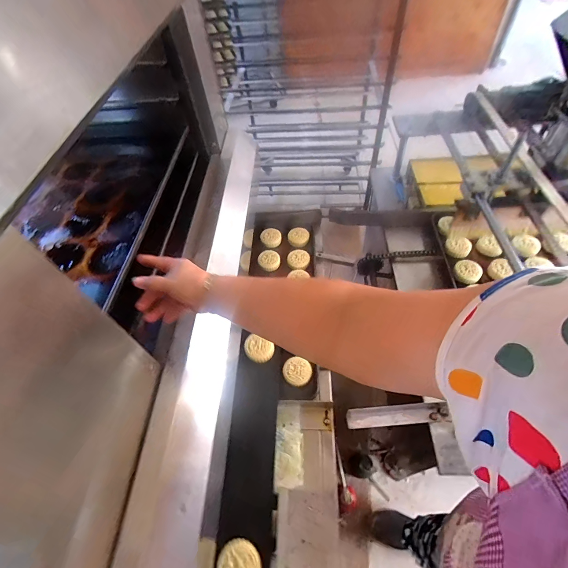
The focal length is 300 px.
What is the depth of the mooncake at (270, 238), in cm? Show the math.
Endpoints: (259, 238), (282, 238)
Physical size ~ 7.6 cm
Apparent size = 282 - 259 = 23 px
Depth = focal length * physical size / apparent size = 300 * 7.6 / 23 = 99.1 cm
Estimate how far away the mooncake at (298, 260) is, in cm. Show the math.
Endpoints: (286, 259), (310, 259)
Physical size ~ 7.6 cm
Apparent size = 310 - 286 = 24 px
Depth = focal length * physical size / apparent size = 300 * 7.6 / 24 = 95.0 cm
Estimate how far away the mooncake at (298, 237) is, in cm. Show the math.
Endpoints: (287, 237), (310, 237)
Physical size ~ 7.8 cm
Apparent size = 310 - 287 = 23 px
Depth = focal length * physical size / apparent size = 300 * 7.8 / 23 = 101.7 cm
